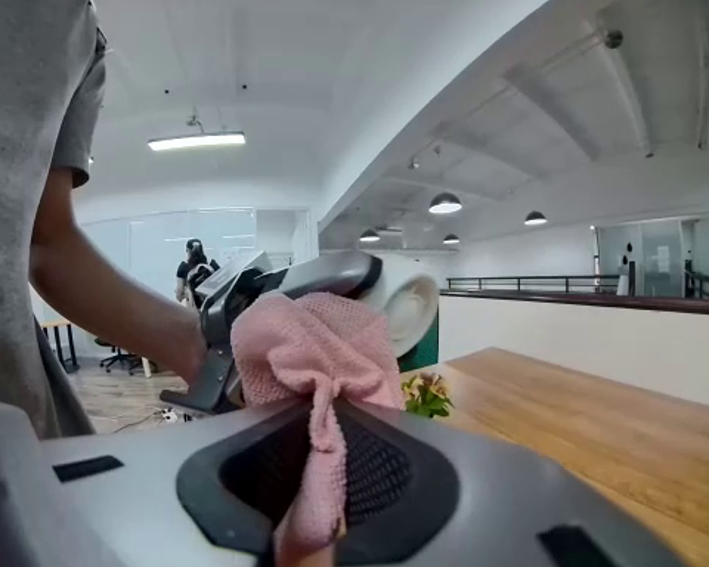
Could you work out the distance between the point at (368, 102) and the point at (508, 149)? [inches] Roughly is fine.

139

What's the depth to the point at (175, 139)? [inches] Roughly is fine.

70

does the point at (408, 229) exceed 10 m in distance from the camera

No

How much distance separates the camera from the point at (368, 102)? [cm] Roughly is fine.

185

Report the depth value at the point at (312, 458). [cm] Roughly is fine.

8

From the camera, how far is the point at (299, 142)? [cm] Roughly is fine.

331

